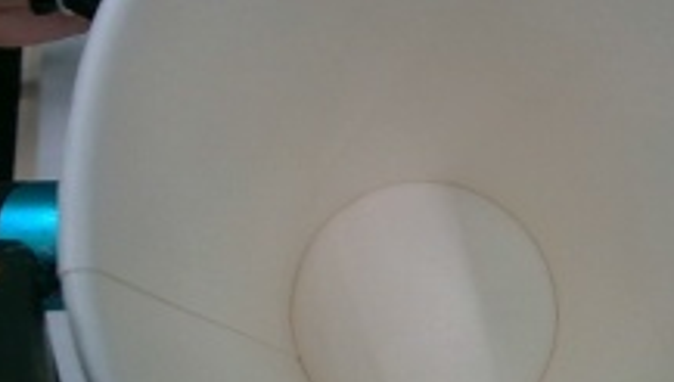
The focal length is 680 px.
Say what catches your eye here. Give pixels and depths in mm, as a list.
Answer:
- cup [476,184]: 120 mm

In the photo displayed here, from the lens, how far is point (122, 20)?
73 mm

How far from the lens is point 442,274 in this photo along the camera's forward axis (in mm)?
120

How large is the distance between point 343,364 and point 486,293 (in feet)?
0.09

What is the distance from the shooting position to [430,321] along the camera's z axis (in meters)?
0.12

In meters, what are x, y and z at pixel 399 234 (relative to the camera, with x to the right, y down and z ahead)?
(0.012, 0.008, 0.122)

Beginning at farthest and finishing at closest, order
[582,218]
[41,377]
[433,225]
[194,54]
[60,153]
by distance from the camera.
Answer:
1. [60,153]
2. [433,225]
3. [582,218]
4. [194,54]
5. [41,377]

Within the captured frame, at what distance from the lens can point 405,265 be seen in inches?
4.76

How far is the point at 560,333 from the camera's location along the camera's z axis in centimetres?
11.1

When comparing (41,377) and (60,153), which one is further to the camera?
(60,153)

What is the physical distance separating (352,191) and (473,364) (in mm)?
36

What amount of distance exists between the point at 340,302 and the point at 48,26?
31.8cm

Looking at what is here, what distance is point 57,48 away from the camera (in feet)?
1.43

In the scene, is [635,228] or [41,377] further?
[635,228]

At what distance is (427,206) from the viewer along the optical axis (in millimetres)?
123

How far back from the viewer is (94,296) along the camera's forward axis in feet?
0.22

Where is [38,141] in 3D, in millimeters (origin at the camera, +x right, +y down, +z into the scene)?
(-159, -27, 374)

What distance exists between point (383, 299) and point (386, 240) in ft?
0.04
